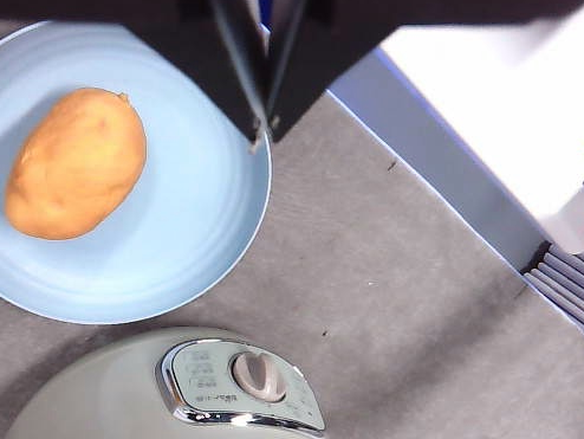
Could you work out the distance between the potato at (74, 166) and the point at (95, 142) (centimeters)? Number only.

1.6

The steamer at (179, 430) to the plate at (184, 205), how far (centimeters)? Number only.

14.6

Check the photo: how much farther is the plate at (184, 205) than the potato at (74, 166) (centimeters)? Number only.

9.2

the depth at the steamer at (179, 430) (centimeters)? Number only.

30.0

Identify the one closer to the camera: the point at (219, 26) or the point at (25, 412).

point at (219, 26)

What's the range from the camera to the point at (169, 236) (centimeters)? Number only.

37.0

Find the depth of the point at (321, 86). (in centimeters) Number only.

10.0

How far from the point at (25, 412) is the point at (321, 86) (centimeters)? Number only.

35.1

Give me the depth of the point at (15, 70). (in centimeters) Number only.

29.3

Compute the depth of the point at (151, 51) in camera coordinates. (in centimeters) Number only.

31.6

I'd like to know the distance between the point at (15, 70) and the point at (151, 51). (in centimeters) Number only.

7.5

